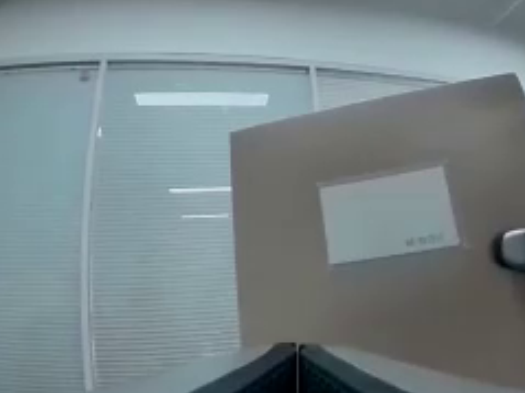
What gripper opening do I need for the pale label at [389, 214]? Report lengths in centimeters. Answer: about 5.4 centimeters
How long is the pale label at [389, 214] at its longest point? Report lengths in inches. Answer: about 3.5 inches
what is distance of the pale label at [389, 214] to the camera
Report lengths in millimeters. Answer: about 218 millimeters
